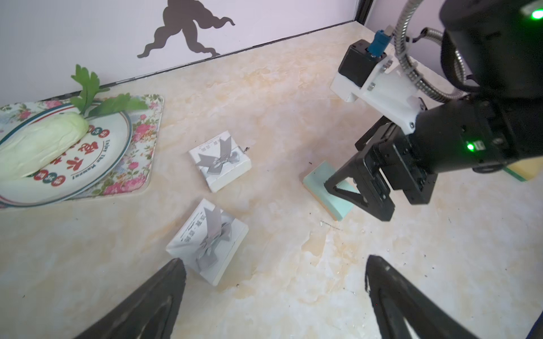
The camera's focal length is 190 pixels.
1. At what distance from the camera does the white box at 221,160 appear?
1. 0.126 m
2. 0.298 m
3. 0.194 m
2.
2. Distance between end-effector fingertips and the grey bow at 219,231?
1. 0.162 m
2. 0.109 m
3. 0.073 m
1.
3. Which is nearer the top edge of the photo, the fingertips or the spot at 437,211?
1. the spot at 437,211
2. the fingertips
1.
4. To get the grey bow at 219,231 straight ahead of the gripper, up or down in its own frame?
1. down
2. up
1.
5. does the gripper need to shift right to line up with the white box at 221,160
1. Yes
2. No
2.
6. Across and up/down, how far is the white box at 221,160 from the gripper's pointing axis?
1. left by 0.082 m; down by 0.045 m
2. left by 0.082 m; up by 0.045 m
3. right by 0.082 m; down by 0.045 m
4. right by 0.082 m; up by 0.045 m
1.
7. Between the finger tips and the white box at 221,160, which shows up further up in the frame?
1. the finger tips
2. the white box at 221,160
2.
